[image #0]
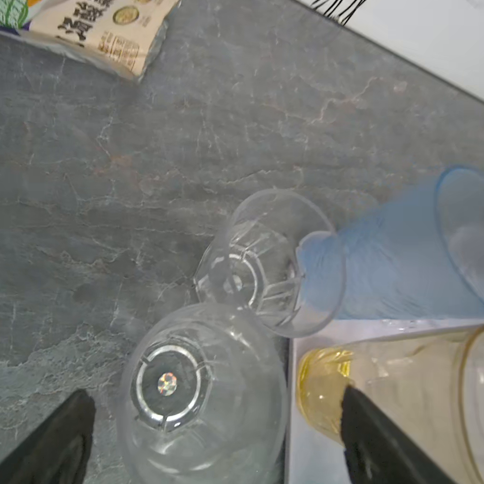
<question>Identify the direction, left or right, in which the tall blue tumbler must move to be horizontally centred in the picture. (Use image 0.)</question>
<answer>left</answer>
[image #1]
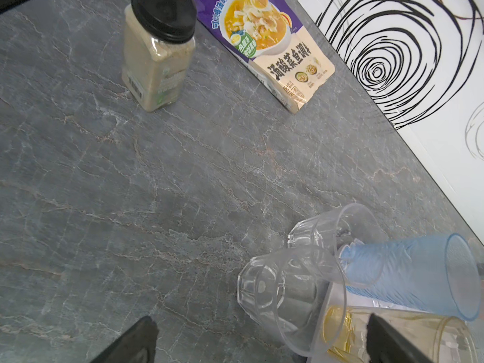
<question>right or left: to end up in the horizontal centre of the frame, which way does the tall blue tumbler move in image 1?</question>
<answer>left</answer>
